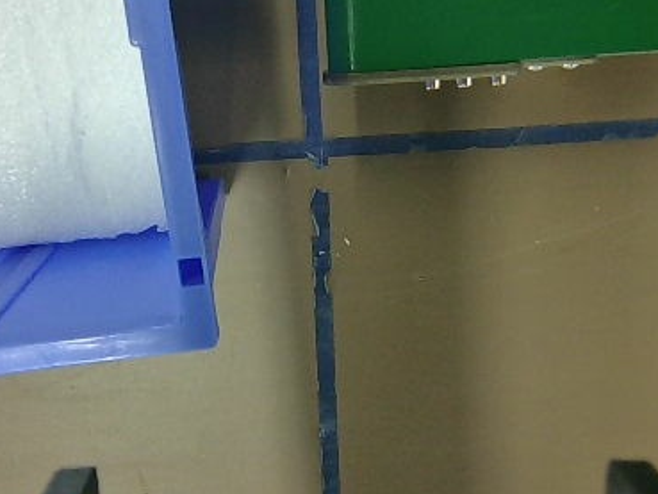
the surface at x=225, y=400 camera range ... 17.9 inches
the surface at x=74, y=446 / the surface at x=366, y=186 distance ... 8.4 inches
nearer item, the surface at x=657, y=106 vs the surface at x=11, y=268 ... The surface at x=11, y=268
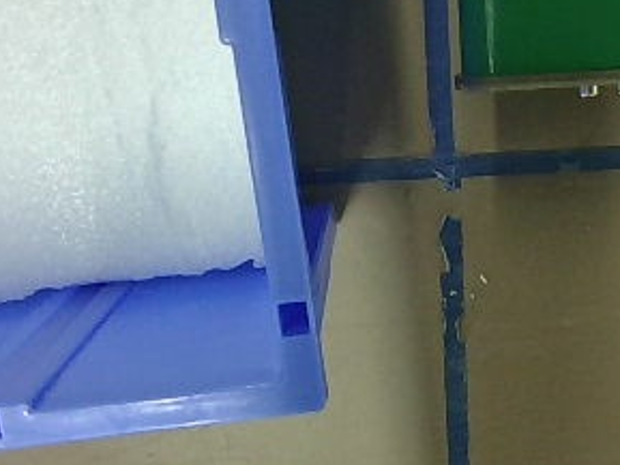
the surface at x=322, y=116 camera range ... 16.2 inches
the surface at x=18, y=260 / the surface at x=176, y=118 distance ... 3.3 inches
nearer item, the surface at x=18, y=260 vs the surface at x=483, y=63 ... The surface at x=483, y=63
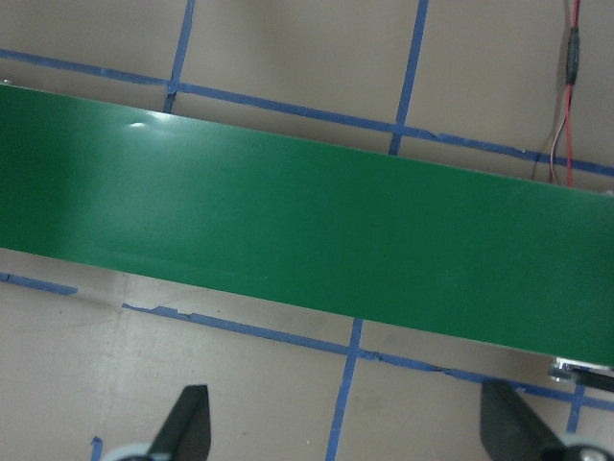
the surface at x=296, y=148 camera range ... 15.9 inches
the surface at x=118, y=335 / the surface at x=2, y=437 distance ... 7.0 inches
nearer item, the surface at x=476, y=45 vs the surface at x=500, y=217 ... The surface at x=500, y=217
